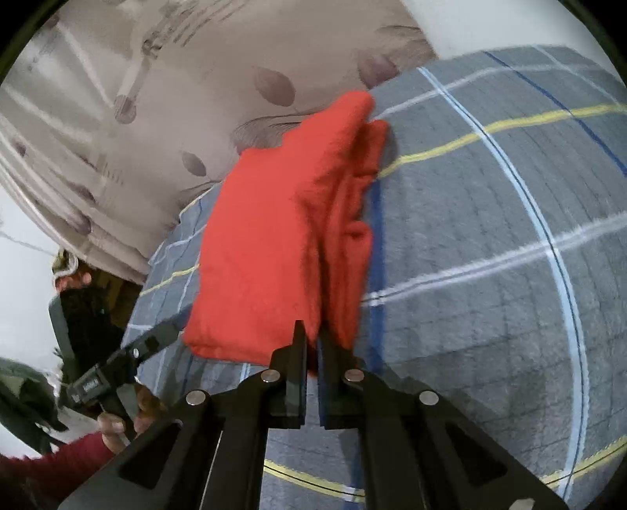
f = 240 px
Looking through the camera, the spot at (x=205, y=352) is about 20.0 cm away.
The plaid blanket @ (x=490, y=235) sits 10.2 cm from the camera.
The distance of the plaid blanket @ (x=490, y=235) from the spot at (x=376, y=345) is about 8.4 cm.
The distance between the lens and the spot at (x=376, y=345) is 11.5 cm.
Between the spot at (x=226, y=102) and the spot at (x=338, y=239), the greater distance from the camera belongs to the spot at (x=226, y=102).
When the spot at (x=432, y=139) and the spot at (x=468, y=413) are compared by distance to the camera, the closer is the spot at (x=468, y=413).
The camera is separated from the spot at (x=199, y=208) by 51.0 cm.
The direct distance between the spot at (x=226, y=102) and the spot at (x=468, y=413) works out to 46.2 cm.
